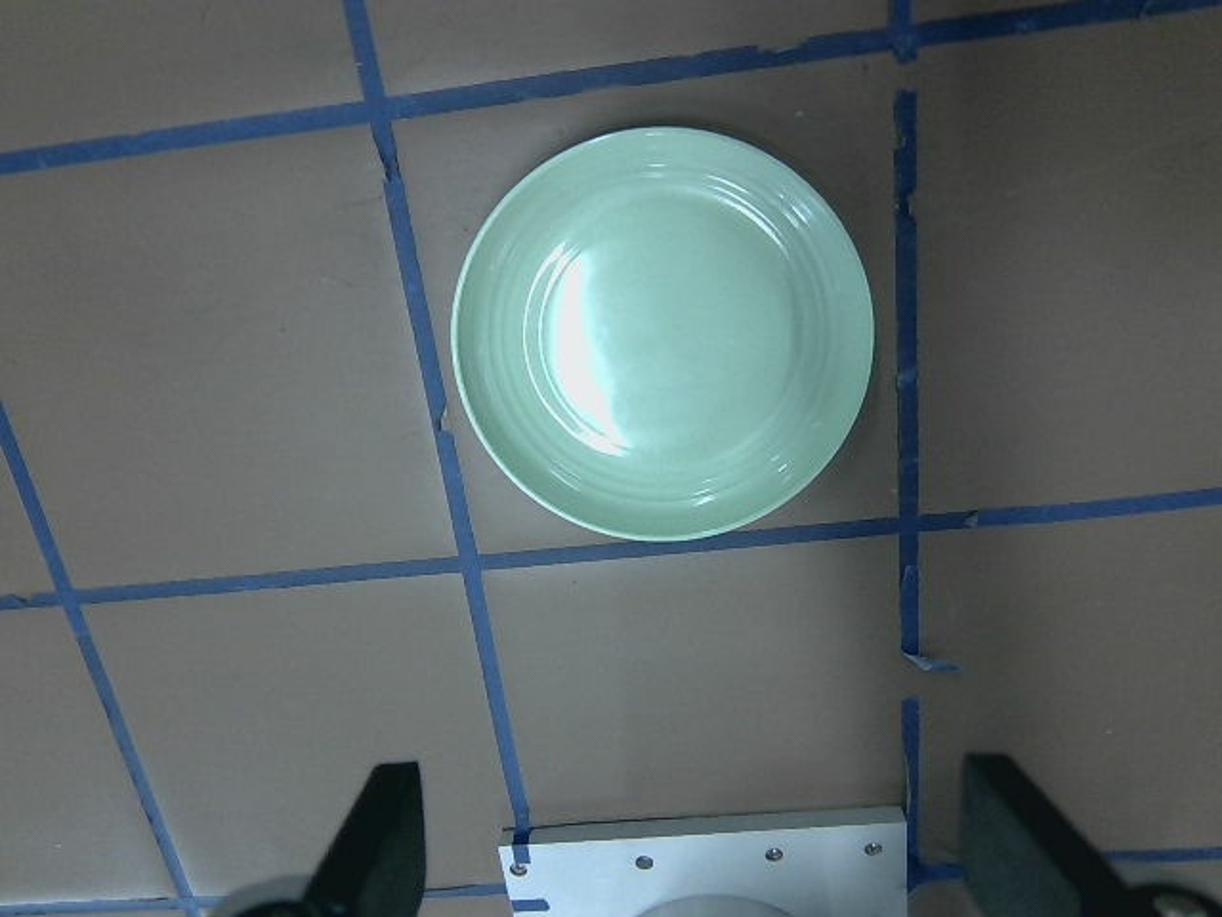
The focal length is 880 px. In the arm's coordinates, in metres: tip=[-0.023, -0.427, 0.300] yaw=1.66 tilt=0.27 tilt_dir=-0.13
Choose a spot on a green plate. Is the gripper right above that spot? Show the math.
Green plate: pixel (665, 331)
Where the gripper would land: (676, 359)
Gap right in the image ≈ -0.006 m
Gap up in the image ≈ 0.014 m
Image right, in the arm's axes = (cos(yaw), sin(yaw)) = (cos(1.66), sin(1.66)) = (-0.089, 0.996)
Image up, in the arm's axes = (-sin(yaw), cos(yaw)) = (-0.996, -0.089)
Move = gap right × image right + gap up × image up = -0.006 × (-0.089, 0.996) + 0.014 × (-0.996, -0.089) = (-0.013, -0.007) m
Goal = tip + move = (-0.023, -0.427) + (-0.013, -0.007) = (-0.036, -0.434) m
Distance to move = √((-0.013)² + (-0.007)²) = 0.015 m
Lined up (within 0.02 m)? 0.015 < 0.02, so yes
